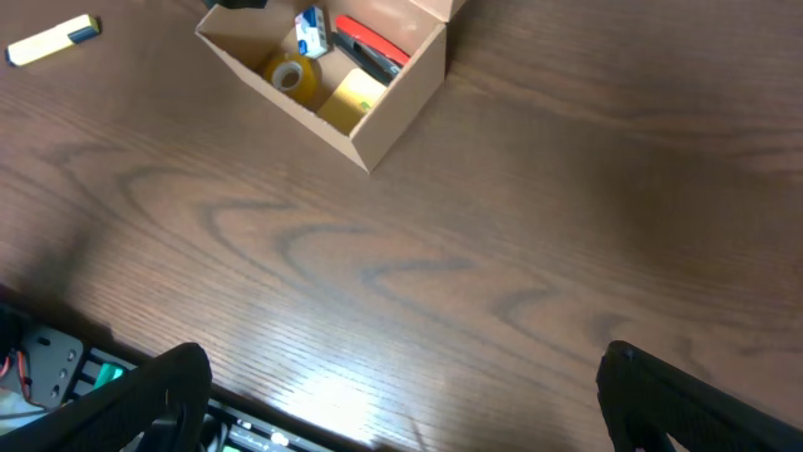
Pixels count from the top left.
- What's the vertical misalignment between the gripper heading and the box at column 244, row 33, seen in the wrist cam (centimetres)? Round it. Count down as positive.
= -8
- Ignoring left-right and up-down, how far ahead of the fingers along the gripper's axis is the box at column 244, row 33 (centimetres)? Round it.
= 40
- Would lining up on the box at column 244, row 33 mean heading right?
= No
